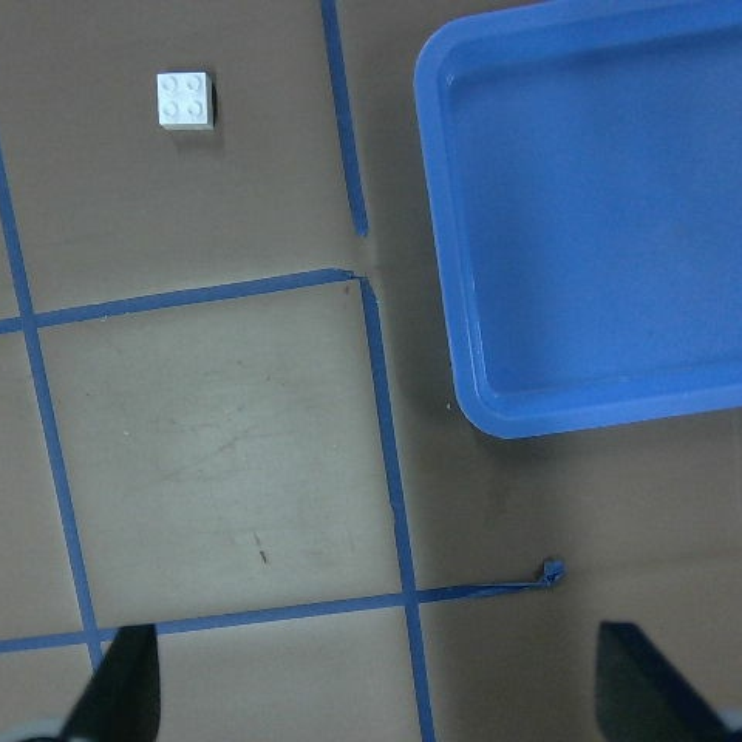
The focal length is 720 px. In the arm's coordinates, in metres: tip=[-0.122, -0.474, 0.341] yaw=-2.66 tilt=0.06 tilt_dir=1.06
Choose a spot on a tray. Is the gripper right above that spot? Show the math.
Tray: at (619, 147)
Spot straight below the gripper: (369, 385)
Error right in the image ≈ 0.163 m
Error up in the image ≈ 0.159 m
Image right, in the arm's axes = (cos(yaw), sin(yaw)) = (cos(-2.66), sin(-2.66)) = (-0.886, -0.463)
Image up, in the arm's axes = (-sin(yaw), cos(yaw)) = (0.463, -0.886)
Move = error right * image right + error up * image up = 0.163 * (-0.886, -0.463) + 0.159 * (0.463, -0.886) = (-0.071, -0.216) m
Target = tip + move = (-0.122, -0.474) + (-0.071, -0.216) = (-0.193, -0.690) m
Distance to move = sqrt((-0.071)^2 + (-0.216)^2) = 0.227 m
Lined up (within 0.02 m)? 0.227 >= 0.02, so no
